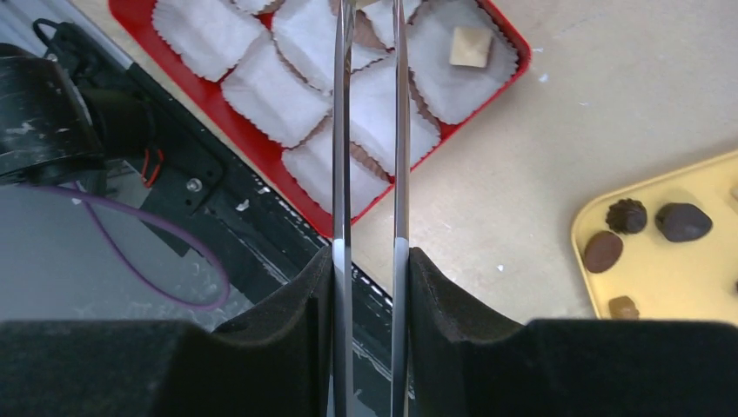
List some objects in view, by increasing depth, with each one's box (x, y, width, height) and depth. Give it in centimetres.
beige square block: [450, 27, 43, 41], 27.8 cm
dark brown chocolate: [655, 203, 58, 39], 28.3 cm
dark brown chocolate: [606, 199, 41, 36], 29.5 cm
white paper liner: [408, 0, 109, 124], 29.6 cm
dark brown chocolate: [583, 231, 40, 43], 30.2 cm
white paper liner: [272, 0, 115, 92], 30.5 cm
yellow tray: [571, 151, 167, 173], 31.3 cm
red tray: [109, 0, 422, 238], 31.5 cm
white paper liner: [350, 56, 89, 119], 31.7 cm
white paper liner: [152, 0, 114, 82], 32.2 cm
white paper liner: [221, 33, 111, 115], 33.1 cm
white paper liner: [282, 122, 108, 95], 34.1 cm

